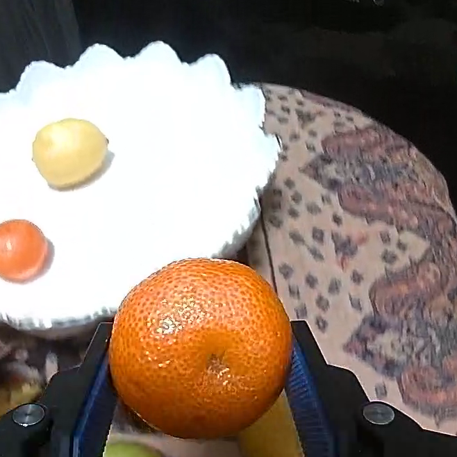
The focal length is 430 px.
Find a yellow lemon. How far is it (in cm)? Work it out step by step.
Pixel: (68, 152)
Edge pixels: (38, 170), (104, 133)
Size in the image = sqrt((104 - 38)**2 + (170 - 133)**2) = 76 px
True size ~ 6.1 cm
Distance from the camera = focal length * true size / size in the image = 430 * 6.1 / 76 = 34.5 cm
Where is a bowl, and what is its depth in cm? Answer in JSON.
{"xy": [195, 131], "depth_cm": 35.6}
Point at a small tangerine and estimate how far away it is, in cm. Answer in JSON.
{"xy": [16, 248], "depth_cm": 27.1}
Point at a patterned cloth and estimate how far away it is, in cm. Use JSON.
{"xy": [376, 228], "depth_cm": 30.3}
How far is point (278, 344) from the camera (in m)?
0.094
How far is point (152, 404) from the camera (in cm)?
9.0
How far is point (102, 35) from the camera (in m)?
0.601
